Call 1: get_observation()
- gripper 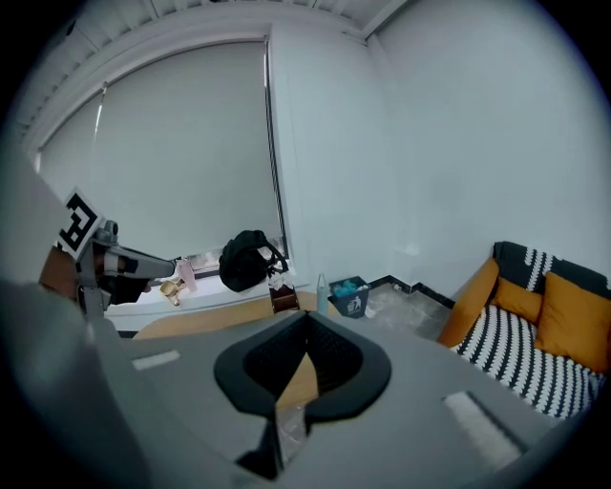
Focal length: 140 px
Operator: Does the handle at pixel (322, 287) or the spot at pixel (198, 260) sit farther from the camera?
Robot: the spot at pixel (198, 260)
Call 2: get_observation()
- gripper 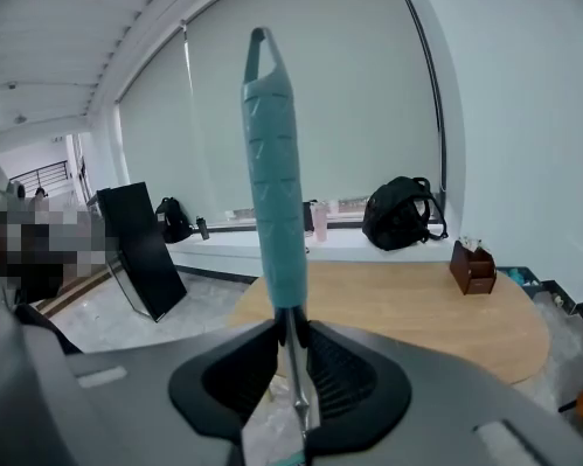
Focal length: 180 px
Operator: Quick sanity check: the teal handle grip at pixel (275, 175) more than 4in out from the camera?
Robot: no
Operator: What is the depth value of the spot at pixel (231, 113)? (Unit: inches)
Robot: 45in
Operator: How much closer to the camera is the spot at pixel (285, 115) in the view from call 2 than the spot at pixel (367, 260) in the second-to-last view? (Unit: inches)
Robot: 44in
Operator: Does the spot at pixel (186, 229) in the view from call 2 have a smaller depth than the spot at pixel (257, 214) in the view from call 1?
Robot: no
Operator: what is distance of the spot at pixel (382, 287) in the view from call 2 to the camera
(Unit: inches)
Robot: 21in
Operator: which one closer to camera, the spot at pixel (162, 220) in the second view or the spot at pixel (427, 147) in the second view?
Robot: the spot at pixel (427, 147) in the second view
